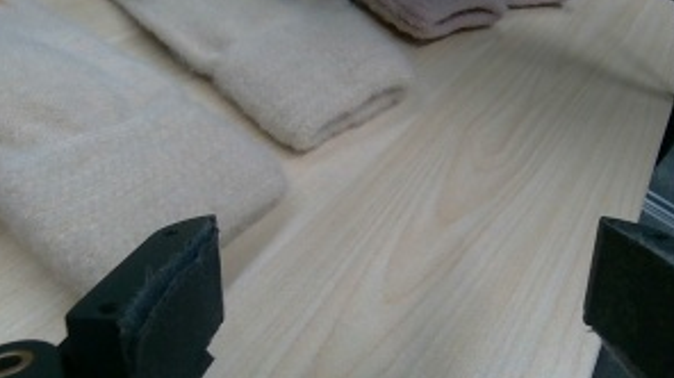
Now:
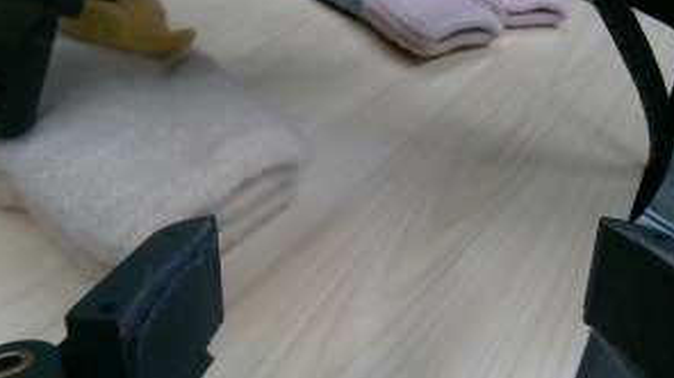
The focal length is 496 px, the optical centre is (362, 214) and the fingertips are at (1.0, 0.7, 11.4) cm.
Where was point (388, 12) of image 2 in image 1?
out of view
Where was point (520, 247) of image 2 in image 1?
[529, 240]
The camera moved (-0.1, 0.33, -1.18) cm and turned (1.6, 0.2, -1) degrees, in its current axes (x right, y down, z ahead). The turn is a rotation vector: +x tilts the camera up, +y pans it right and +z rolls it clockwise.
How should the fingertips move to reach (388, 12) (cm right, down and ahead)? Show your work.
In image 1: out of view, so can't triangulate
Estimated depth ~ 27.1 cm
Right of the camera = (x - centre x) * depth / focal length = (388 - 362) * 27.1 / 496 = 1.4 cm
Down from the camera = (y - centre y) * depth / focal length = (12 - 214) * 27.1 / 496 = -11.0 cm
From the fingertips = (right, down, depth) - fingertips = (1.4, -11.0, 27.1) - (1.0, 0.7, 11.4) = (0.4, -11.7, 15.7) cm
If I closed now, would that point be between the fingertips? no
